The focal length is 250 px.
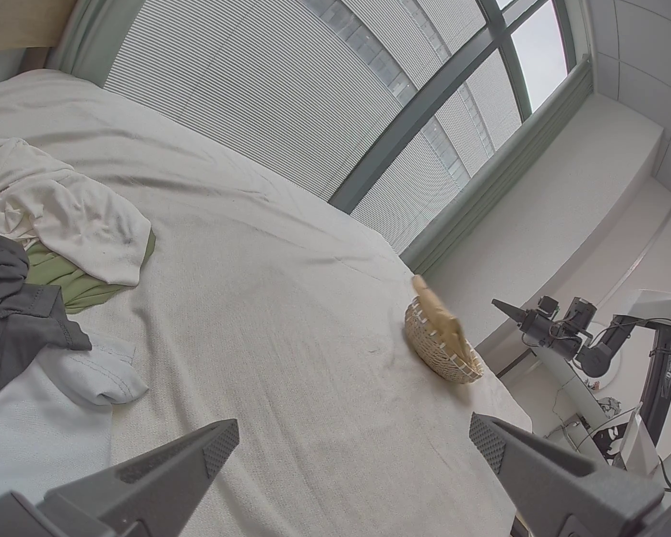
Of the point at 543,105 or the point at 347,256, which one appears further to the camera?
the point at 543,105

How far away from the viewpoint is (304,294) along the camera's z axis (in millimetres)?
459

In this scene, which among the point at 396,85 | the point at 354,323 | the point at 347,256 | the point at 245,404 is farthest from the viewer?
the point at 396,85

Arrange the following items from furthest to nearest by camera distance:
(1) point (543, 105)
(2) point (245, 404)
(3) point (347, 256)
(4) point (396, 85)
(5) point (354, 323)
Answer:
(1) point (543, 105) > (4) point (396, 85) > (3) point (347, 256) > (5) point (354, 323) > (2) point (245, 404)

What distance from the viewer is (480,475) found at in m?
0.33

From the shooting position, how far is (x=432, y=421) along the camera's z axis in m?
0.39

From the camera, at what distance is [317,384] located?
307 mm

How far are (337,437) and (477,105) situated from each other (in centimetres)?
198.2

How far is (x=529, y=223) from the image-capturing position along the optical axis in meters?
1.67

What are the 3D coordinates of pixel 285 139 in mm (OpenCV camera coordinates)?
(-252, -654, 1186)

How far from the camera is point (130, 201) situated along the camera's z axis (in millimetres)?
323

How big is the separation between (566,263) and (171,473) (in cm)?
229.7

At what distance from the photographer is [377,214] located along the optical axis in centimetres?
165.4

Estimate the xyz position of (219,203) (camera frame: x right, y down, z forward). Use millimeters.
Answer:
(-249, -143, 507)

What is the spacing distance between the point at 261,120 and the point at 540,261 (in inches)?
81.47

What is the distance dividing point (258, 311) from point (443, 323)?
361 millimetres

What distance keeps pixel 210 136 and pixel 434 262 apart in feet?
5.92

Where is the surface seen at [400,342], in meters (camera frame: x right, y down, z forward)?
(0.154, 0.174, 0.559)

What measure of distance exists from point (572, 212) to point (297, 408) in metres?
2.32

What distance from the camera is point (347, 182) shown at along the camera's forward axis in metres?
1.50

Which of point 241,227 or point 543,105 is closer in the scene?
point 241,227

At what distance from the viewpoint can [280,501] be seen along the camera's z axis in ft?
0.53
